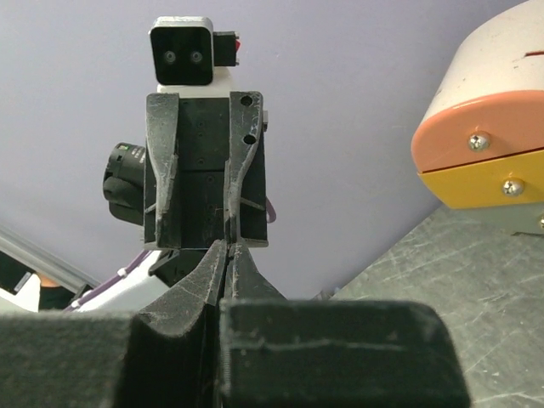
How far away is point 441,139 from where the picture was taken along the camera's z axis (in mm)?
457

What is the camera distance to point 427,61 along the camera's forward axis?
0.628m

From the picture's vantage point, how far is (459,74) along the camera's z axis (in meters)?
0.458

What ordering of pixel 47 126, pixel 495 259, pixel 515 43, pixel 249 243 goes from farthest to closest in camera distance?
pixel 47 126 → pixel 495 259 → pixel 515 43 → pixel 249 243

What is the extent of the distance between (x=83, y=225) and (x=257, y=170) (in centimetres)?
61.6

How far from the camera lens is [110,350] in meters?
0.031

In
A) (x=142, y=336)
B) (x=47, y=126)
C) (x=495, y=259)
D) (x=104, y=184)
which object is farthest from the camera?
(x=47, y=126)

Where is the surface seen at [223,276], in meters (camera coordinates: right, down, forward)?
(-0.014, 0.021, 0.105)

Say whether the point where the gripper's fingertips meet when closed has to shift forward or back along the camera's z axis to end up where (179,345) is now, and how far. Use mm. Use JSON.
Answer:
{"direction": "back", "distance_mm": 103}

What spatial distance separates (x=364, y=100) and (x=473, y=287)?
344 mm

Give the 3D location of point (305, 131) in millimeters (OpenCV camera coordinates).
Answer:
(59, -131, 667)

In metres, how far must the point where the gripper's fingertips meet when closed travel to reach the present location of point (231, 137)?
0.092

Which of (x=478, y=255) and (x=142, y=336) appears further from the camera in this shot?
(x=478, y=255)

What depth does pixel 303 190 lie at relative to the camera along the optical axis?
0.719 meters

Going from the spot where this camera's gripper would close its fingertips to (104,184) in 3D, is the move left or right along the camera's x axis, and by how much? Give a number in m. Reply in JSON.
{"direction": "left", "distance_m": 0.129}

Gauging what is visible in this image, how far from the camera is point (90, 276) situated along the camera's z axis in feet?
2.542

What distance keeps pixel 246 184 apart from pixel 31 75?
1.875 ft

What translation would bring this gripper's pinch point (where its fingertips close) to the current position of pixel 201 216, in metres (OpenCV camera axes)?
(-0.029, -0.010, 0.083)

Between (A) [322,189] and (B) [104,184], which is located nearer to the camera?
(B) [104,184]

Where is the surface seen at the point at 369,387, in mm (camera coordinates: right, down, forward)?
(8, 15, 30)

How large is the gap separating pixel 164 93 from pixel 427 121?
1.108ft

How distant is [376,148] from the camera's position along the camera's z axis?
2.263ft

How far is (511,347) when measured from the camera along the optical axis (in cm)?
47.5

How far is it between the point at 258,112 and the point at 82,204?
59.8 cm

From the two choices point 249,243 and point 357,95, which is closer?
point 249,243

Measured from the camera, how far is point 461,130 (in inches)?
16.93

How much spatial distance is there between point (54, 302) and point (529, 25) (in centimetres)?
168.0
